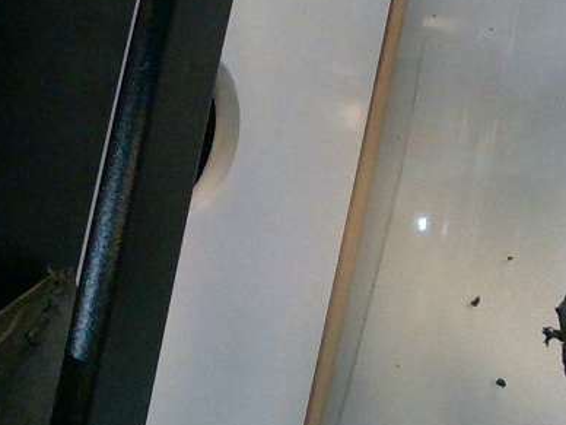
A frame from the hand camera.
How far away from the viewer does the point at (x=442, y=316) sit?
approximately 0.227 meters
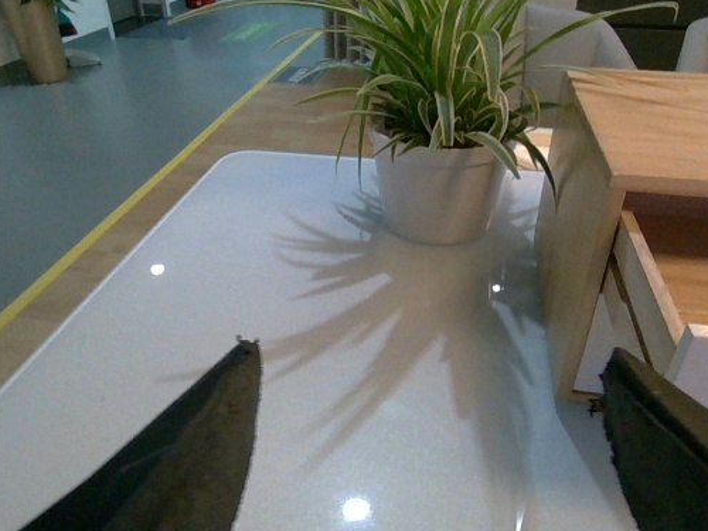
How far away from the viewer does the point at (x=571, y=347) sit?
approximately 0.428 meters
